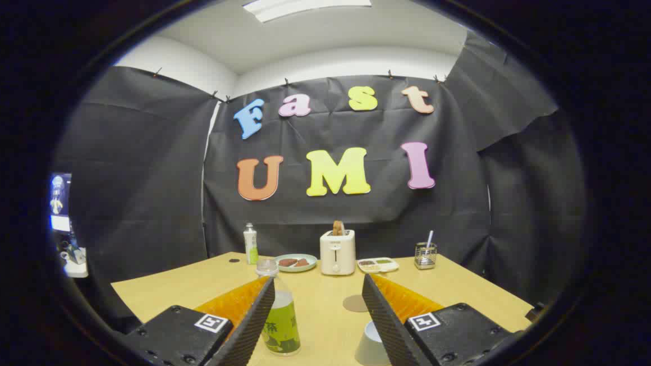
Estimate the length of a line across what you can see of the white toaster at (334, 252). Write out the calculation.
Physical size ≈ 12.2 cm
Opposite edges: (320, 252), (354, 252)
Size in pixels = 354 − 320 = 34 px
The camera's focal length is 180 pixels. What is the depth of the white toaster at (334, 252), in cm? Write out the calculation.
Depth = focal length × physical size / size in pixels = 180 × 12.2 / 34 = 64.6 cm
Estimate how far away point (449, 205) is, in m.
0.800
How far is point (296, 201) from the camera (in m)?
0.975
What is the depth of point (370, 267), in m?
0.629
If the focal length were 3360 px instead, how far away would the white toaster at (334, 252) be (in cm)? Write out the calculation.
Depth = focal length × physical size / size in pixels = 3360 × 12.2 / 34 = 1205.6 cm
